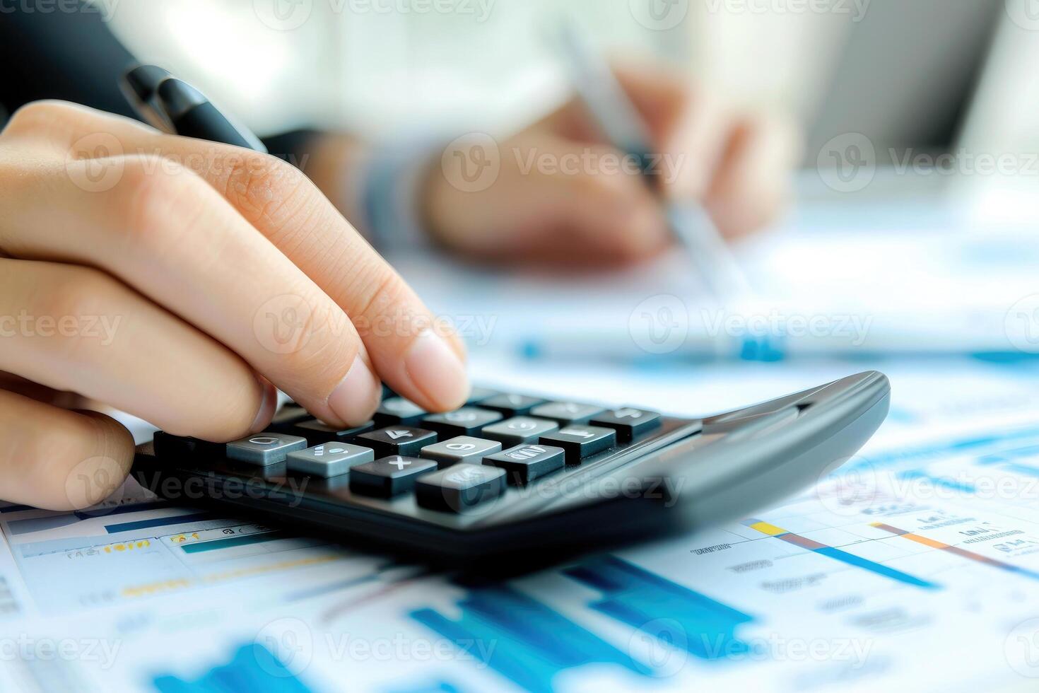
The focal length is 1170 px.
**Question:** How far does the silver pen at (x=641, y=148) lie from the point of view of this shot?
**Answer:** 44.1 centimetres

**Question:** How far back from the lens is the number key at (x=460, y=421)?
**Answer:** 20.8 centimetres

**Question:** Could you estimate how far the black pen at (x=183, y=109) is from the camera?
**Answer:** 23.4 centimetres

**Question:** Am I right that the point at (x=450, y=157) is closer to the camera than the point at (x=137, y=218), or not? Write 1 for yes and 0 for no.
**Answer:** 0

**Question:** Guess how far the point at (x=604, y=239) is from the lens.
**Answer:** 46.9 centimetres

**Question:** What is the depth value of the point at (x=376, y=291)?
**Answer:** 21.7 centimetres

